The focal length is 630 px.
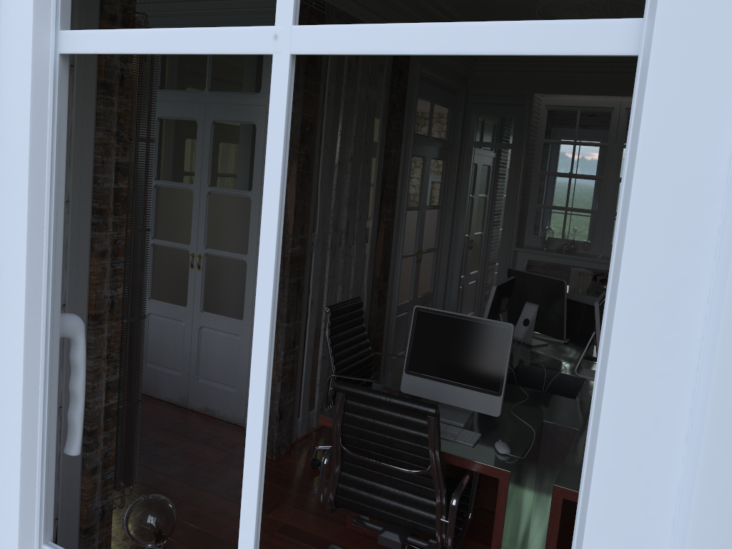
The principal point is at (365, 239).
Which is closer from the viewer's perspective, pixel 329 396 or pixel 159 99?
pixel 329 396

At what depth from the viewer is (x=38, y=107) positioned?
624 mm

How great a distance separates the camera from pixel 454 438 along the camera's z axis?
2.69m

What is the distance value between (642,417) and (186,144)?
14.4ft

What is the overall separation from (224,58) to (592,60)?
10.6ft

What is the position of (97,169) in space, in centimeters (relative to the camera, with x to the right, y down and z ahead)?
(-109, -29, 258)

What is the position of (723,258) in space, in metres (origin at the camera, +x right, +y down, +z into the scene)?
(0.20, 0.01, 0.35)

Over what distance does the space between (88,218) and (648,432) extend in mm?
2551

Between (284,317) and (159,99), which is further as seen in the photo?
(159,99)

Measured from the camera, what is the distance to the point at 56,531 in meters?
2.65

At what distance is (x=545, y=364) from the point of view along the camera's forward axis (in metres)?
3.93

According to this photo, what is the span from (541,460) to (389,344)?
234 cm

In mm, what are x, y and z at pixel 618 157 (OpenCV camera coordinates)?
(2353, -759, 5893)

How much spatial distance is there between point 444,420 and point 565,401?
79cm

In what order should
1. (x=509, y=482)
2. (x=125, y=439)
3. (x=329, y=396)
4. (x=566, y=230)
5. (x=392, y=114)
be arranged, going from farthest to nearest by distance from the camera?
(x=566, y=230) > (x=392, y=114) > (x=329, y=396) > (x=125, y=439) > (x=509, y=482)

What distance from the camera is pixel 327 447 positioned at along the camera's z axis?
3844 millimetres

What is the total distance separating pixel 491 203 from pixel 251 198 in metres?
4.07

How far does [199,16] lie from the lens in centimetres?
430

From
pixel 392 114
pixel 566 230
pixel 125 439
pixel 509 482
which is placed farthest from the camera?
pixel 566 230

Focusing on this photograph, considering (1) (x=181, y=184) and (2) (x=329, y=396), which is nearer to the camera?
(2) (x=329, y=396)

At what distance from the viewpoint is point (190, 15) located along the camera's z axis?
4.35 metres

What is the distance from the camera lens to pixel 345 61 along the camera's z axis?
4.14 metres

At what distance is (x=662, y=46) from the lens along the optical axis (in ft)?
1.20
